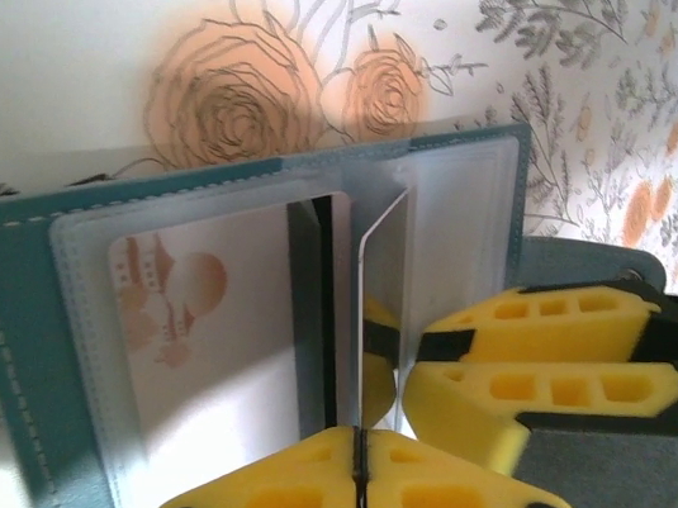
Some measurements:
> How far from the camera would you say the thin credit card at pixel 360,322 is?
about 12.0 cm
> Which one's further back, the slate-blue card holder at pixel 18,347 or the spot at pixel 358,179?
the spot at pixel 358,179
> Say which is more distant from the camera: the spot at pixel 100,290 or the spot at pixel 677,260.
the spot at pixel 677,260
> Is the spot at pixel 473,162 less than 7 cm from the camera? Write 1 for yes and 0 for no.
0
